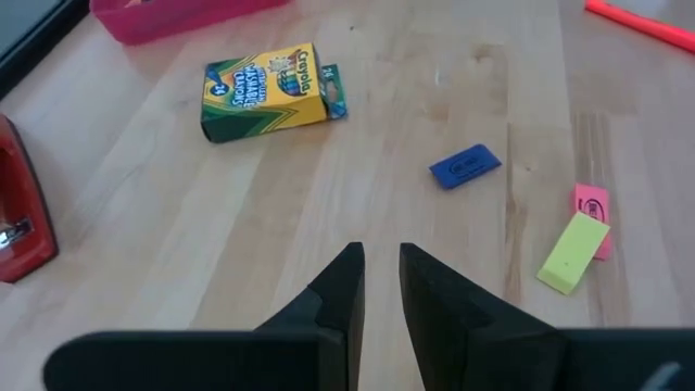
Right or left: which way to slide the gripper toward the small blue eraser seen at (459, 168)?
Right!
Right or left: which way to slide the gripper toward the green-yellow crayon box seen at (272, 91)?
Left!
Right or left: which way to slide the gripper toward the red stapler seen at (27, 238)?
Left!
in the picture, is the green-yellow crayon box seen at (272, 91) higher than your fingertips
Yes.
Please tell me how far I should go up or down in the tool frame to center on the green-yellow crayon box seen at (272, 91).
The up/down move of the end effector in its own frame that lines it up with the green-yellow crayon box seen at (272, 91) is 1.6 inches up.
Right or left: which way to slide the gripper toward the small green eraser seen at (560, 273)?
Right!
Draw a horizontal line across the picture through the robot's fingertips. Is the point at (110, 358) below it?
Yes.
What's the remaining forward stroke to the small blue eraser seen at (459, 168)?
The small blue eraser seen at (459, 168) is 5.8 inches ahead.
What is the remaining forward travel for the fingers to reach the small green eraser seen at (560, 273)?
Something like 3.2 inches.
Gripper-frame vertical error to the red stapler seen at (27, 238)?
The gripper's vertical error to the red stapler seen at (27, 238), expressed in its own frame, is 2.2 inches down.
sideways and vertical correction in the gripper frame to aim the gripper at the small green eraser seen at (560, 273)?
Aligning the claw with the small green eraser seen at (560, 273) in the gripper's own frame takes 4.4 inches right and 2.2 inches down.
